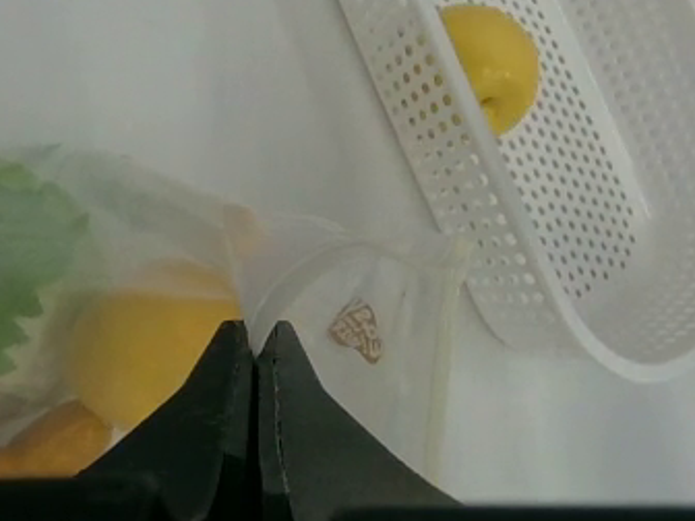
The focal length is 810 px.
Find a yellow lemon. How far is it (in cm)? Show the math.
Position in the image: (495, 50)
Opposite edges: (475, 5), (525, 112)
Apparent span = sqrt((525 - 475)^2 + (112 - 5)^2) = 118 px
Real span: about 6.7 cm
Depth = focal length * real span / apparent span = 810 * 6.7 / 118 = 46.0 cm
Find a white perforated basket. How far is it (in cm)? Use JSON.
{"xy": [623, 216], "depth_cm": 56.9}
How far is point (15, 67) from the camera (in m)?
0.390
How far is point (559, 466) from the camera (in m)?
0.493
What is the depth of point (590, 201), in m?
0.556
